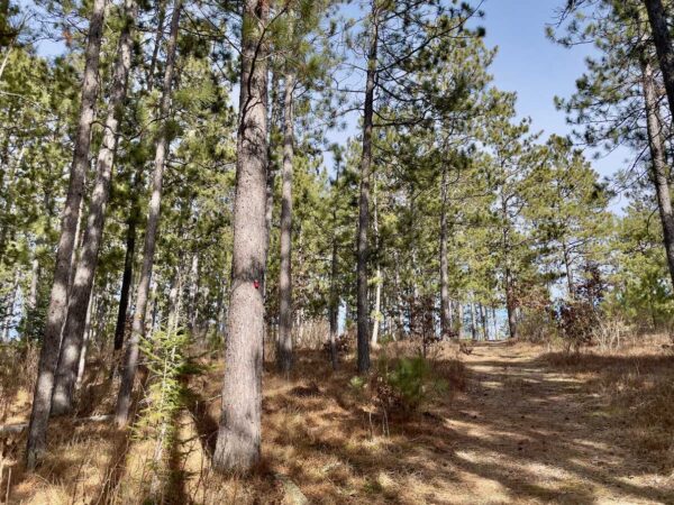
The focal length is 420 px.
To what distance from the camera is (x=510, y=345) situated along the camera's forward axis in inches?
667

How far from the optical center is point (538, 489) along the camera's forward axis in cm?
433

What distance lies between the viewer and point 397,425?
19.9 feet

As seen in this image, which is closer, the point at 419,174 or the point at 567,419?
the point at 567,419

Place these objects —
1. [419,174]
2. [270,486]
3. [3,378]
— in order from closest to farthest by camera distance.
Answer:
1. [270,486]
2. [3,378]
3. [419,174]

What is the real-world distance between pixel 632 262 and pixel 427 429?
62.2 feet

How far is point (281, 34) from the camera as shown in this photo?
3.80 meters

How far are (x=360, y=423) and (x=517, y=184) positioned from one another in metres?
16.9

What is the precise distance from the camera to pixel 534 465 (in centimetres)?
500

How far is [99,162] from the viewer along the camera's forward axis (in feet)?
25.1

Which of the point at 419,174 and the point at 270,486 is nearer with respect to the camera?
the point at 270,486

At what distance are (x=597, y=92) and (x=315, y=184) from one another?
8.72m

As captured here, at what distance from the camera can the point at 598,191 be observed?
8031 millimetres

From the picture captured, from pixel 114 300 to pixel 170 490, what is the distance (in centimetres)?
2995

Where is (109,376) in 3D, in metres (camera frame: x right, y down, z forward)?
(-5.02, 2.74, 9.18)

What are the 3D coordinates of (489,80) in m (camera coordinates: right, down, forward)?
(5.86, -6.63, 16.00)

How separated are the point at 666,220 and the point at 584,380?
13.3 feet

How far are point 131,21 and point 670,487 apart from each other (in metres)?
9.96

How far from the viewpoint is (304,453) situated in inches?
194

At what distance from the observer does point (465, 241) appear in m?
22.5

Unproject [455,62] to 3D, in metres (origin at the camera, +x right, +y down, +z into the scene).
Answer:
(4.62, -7.43, 16.22)

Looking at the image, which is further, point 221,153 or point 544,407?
point 221,153

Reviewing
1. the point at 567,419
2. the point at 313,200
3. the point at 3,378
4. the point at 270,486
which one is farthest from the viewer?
the point at 313,200
